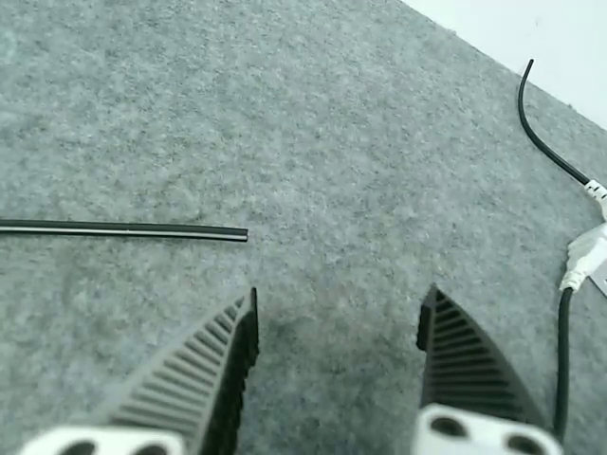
Can you tell me which is farther away, pixel <1, 384> or pixel <172, 134>?
A. pixel <172, 134> B. pixel <1, 384>
Answer:
A. pixel <172, 134>
how far apart pixel <358, 391> and pixel <330, 377>
Answer:
1.3 centimetres
Do you think pixel <371, 78> or pixel <92, 249> is closer to the camera?
A. pixel <92, 249> B. pixel <371, 78>
Answer:
A. pixel <92, 249>
